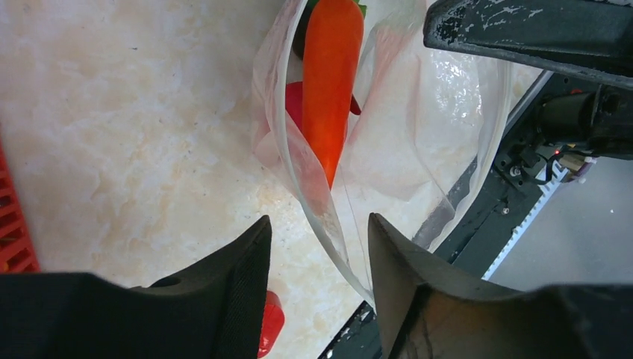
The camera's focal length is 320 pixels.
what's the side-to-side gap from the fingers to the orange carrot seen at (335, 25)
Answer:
1.0 centimeters right.
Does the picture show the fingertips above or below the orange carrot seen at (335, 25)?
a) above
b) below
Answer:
b
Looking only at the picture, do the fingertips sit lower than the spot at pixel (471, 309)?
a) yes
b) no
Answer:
b
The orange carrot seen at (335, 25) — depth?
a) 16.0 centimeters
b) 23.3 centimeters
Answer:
b
